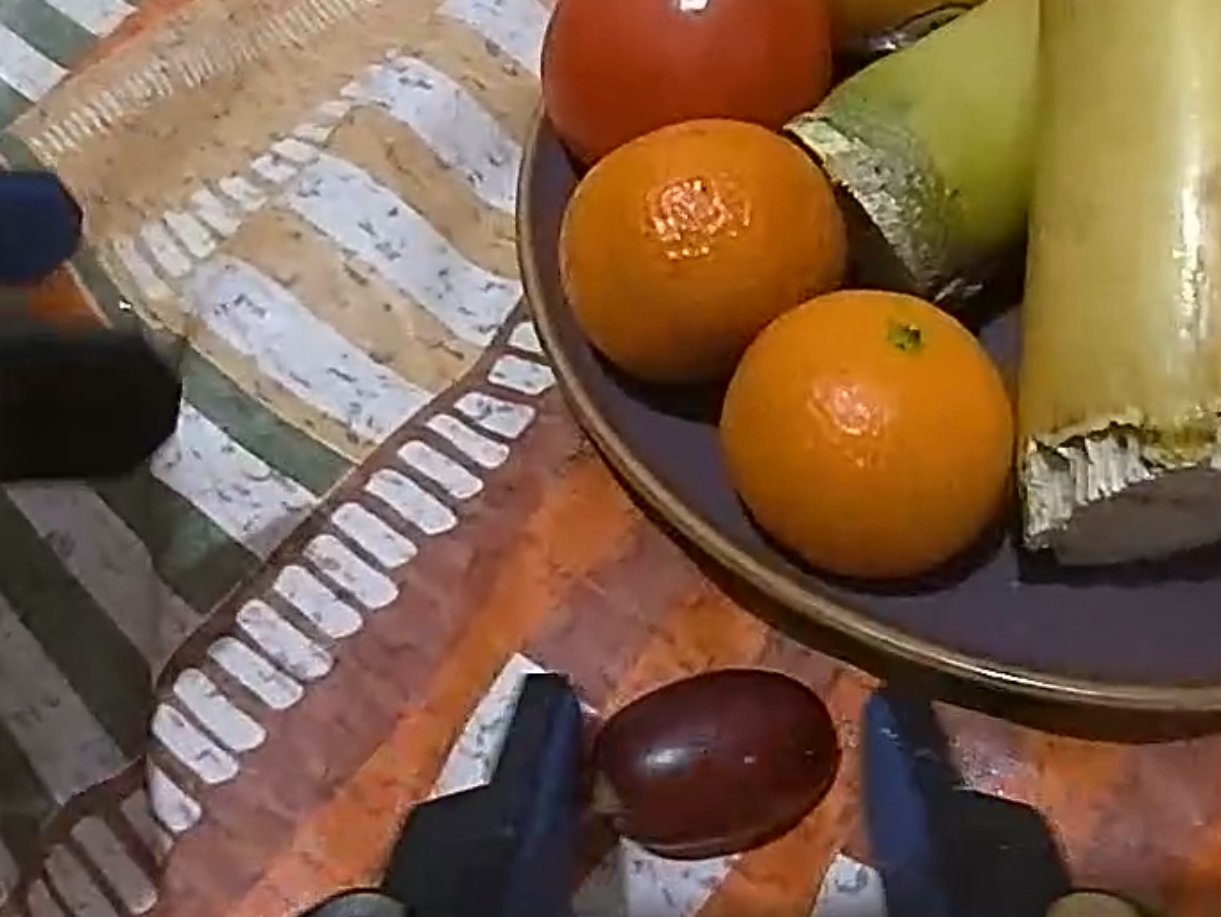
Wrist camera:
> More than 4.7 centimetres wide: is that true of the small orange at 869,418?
No
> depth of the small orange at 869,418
4.7 inches
